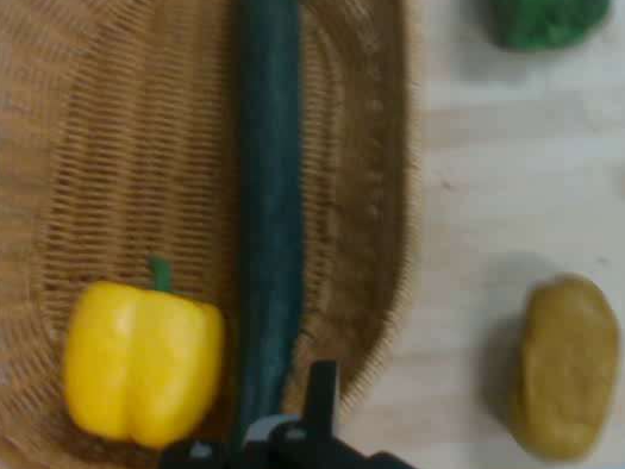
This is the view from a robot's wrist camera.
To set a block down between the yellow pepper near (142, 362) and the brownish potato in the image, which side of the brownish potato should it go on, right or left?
Left
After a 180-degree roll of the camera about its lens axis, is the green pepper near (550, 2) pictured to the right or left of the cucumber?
Left
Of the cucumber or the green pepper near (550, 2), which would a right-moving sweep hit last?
The green pepper
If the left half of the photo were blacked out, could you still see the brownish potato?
Yes
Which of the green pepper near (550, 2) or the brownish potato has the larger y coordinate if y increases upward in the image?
The green pepper
